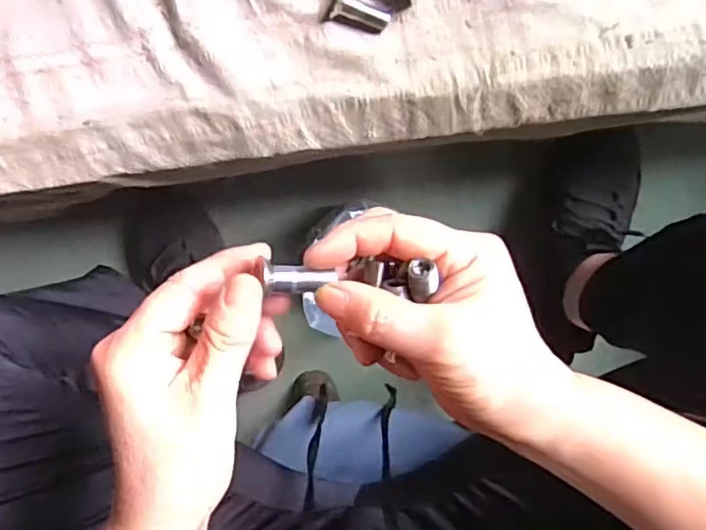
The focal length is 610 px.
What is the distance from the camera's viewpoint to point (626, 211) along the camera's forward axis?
622 mm

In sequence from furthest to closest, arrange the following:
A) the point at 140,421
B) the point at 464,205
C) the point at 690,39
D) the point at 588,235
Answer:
the point at 464,205, the point at 588,235, the point at 690,39, the point at 140,421

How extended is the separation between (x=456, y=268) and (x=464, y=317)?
0.067 feet

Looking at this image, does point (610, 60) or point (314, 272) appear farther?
point (610, 60)

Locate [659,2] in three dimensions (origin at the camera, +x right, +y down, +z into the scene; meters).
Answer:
(0.174, -0.151, 0.357)

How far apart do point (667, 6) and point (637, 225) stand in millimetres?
369

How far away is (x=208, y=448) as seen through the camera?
240 millimetres

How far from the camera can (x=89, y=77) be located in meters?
0.373

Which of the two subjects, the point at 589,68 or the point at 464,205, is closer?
the point at 589,68

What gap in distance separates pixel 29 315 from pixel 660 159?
0.622 m

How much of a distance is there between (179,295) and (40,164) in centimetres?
20.6

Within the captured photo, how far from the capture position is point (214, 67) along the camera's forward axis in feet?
1.192

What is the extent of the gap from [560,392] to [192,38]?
28.5 centimetres

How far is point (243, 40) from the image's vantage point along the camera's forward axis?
36.6 centimetres

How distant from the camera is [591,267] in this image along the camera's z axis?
0.547 meters

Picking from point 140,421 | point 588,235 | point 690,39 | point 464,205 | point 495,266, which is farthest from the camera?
point 464,205

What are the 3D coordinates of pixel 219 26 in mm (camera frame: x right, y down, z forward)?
(-84, -149, 364)

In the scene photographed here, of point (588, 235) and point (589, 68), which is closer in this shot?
point (589, 68)

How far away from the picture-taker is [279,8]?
36.4cm

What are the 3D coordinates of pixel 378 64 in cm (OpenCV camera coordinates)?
(1.4, -12.1, 36.2)

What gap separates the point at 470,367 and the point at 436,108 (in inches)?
7.47

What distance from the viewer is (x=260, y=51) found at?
366 millimetres

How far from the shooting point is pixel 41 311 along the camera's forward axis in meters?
0.424
